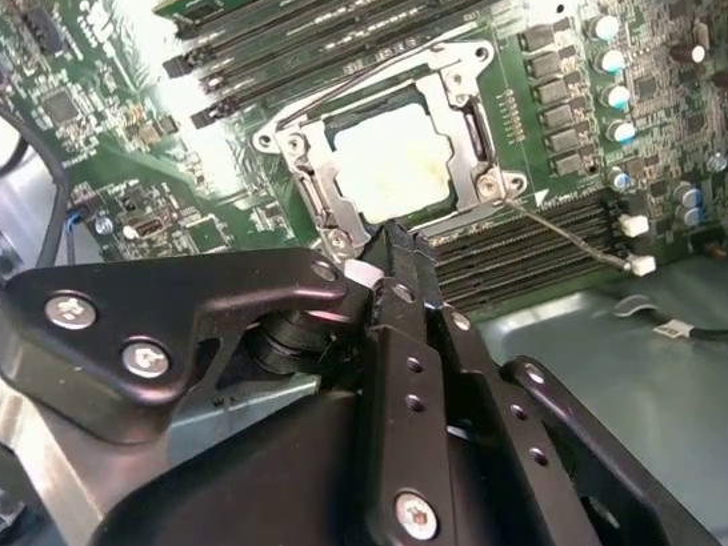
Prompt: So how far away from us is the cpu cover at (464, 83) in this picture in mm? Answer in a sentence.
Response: From the look of it, the cpu cover at (464, 83) is 209 millimeters from the camera.

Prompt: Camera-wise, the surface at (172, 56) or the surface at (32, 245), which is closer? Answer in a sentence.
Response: Of the surface at (172, 56) and the surface at (32, 245), the camera is closer to the surface at (172, 56).

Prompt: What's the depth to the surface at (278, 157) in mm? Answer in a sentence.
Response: The distance between the lens and the surface at (278, 157) is 229 millimeters.

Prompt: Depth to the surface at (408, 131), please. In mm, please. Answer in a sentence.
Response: The depth of the surface at (408, 131) is 215 millimeters.

